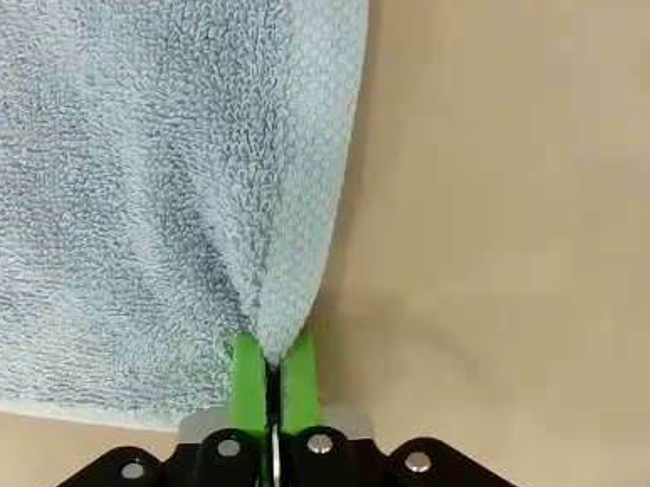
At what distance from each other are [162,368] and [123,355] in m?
0.01

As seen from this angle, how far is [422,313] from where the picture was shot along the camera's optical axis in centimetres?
15.5

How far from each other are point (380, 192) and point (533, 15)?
0.05 metres

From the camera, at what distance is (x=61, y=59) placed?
0.12m

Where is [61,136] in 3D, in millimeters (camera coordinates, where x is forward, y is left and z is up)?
(130, 60, 24)

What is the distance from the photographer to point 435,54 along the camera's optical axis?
12.9cm

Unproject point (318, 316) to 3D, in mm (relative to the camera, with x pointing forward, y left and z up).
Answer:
(153, 2, -18)

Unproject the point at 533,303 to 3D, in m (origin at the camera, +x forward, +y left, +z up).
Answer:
(0.156, -0.055, -0.016)

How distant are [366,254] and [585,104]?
0.06m

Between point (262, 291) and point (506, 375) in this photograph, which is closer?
point (262, 291)

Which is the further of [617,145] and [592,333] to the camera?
[592,333]

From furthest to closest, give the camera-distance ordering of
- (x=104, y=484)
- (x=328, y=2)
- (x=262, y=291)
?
(x=262, y=291), (x=328, y=2), (x=104, y=484)

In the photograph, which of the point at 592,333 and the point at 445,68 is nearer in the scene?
the point at 445,68

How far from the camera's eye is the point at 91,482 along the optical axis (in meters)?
0.10

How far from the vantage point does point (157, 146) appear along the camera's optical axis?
5.17 inches

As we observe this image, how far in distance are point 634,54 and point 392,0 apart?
6.2cm

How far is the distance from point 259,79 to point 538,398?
0.391 ft

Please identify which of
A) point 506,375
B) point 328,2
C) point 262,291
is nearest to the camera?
point 328,2

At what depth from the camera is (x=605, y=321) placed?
6.31 inches

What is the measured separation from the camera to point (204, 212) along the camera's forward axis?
0.14 m

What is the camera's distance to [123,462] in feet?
0.35

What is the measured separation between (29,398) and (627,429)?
0.609ft

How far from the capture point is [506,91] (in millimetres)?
133
